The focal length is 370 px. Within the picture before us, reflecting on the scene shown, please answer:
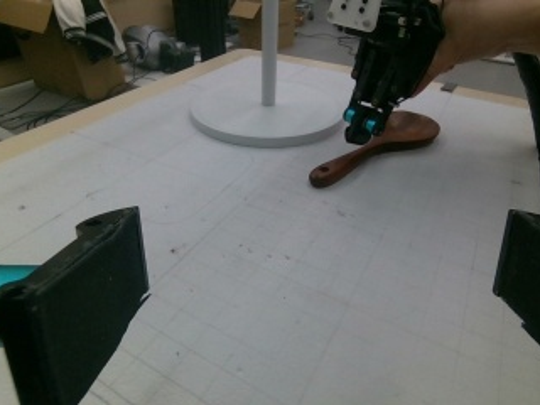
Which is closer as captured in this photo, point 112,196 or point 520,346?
point 520,346

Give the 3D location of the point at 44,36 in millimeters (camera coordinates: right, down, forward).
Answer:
(-1172, -867, 1941)

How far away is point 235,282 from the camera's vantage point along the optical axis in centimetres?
26.3

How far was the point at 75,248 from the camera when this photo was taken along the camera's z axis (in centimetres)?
7.1

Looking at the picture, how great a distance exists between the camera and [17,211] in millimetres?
327

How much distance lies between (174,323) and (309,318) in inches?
3.43

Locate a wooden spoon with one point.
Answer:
[377, 147]

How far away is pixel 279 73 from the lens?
65.1 cm

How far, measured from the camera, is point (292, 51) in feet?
10.294

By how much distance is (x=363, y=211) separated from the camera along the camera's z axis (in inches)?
13.04

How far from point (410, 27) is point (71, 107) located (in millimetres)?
2146

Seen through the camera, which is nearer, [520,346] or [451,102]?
[520,346]

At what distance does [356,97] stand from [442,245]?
16.4cm

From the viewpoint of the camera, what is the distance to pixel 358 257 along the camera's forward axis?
11.22 inches

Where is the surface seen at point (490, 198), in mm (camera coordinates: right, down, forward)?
(218, -4, 353)

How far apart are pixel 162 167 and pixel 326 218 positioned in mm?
182

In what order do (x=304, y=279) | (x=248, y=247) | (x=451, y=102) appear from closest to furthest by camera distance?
1. (x=304, y=279)
2. (x=248, y=247)
3. (x=451, y=102)

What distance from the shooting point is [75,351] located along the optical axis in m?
0.064
